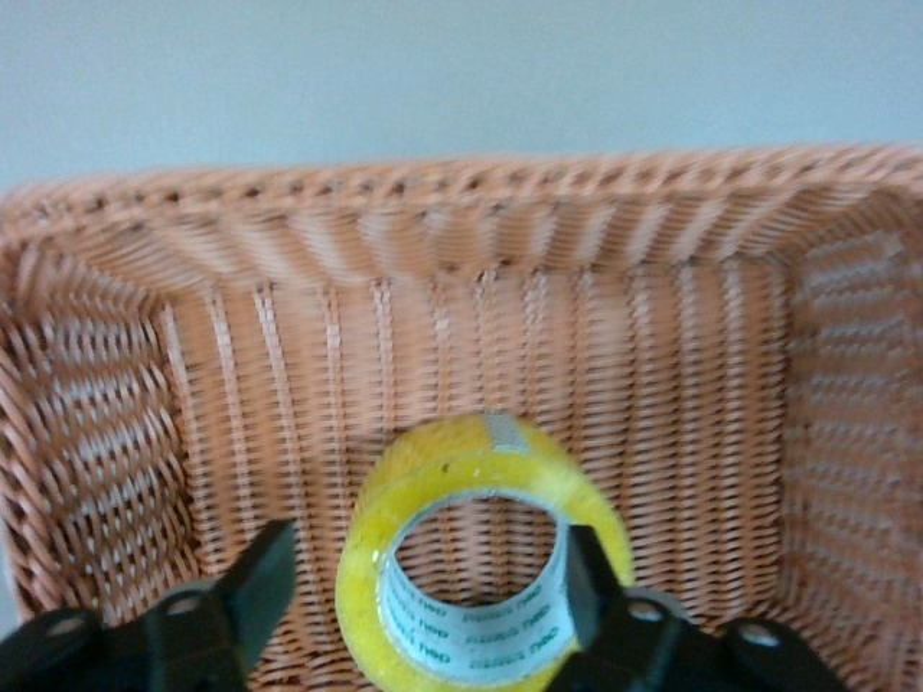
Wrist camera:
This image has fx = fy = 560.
on the wrist cam picture how far up or down is the tape at <433, 482> from where the fingers aim
1.2 cm up relative to the gripper axis.
What's the remaining forward stroke to the tape at <433, 482>?
3.9 cm ahead.
